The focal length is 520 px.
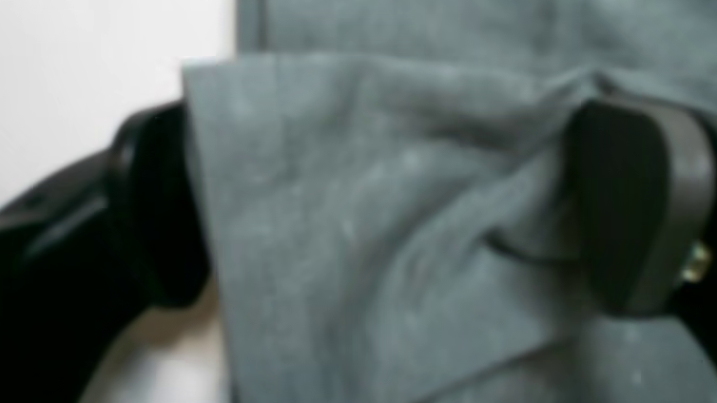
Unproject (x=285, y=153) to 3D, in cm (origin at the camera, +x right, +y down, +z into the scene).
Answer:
(-1.2, -0.8, 8.7)

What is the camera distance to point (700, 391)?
0.099 m

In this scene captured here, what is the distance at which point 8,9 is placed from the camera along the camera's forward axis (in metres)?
0.118

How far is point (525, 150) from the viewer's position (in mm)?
97

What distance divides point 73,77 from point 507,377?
11.4cm

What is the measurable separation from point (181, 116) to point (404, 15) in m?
0.049

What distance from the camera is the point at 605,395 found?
100mm

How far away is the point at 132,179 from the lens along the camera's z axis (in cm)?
7.2

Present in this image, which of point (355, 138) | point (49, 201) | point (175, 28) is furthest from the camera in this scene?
point (175, 28)

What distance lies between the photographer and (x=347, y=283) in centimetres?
9.1

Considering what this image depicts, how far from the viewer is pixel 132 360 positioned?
13.3 cm

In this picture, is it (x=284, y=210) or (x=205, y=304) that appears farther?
(x=205, y=304)

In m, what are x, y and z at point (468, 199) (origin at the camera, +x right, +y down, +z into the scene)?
(0.021, -0.001, 0.098)

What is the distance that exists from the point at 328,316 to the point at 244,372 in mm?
16

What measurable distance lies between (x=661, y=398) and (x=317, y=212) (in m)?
0.077

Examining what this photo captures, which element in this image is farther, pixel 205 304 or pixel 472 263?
pixel 205 304

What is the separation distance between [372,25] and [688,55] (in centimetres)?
6.5

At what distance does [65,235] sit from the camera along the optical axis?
0.225 feet

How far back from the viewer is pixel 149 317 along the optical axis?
0.131 m

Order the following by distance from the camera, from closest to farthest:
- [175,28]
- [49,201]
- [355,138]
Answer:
1. [49,201]
2. [355,138]
3. [175,28]

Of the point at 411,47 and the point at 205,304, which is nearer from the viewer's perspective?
the point at 411,47

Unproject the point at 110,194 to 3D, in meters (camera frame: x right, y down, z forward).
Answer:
(-0.032, -0.001, 0.071)
